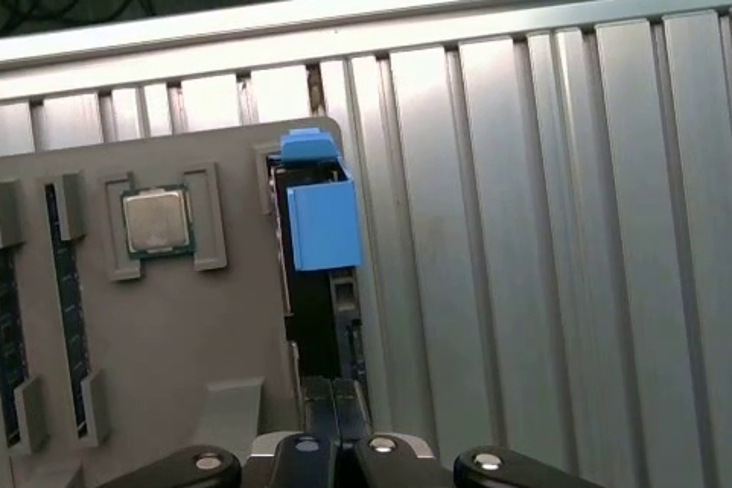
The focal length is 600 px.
Q1. How far is the processor chip from where the picture was taken? No need to be exact.
A1. 32 cm

Q2. How wide does the processor chip measure? No need to be exact.
A2. 3 cm

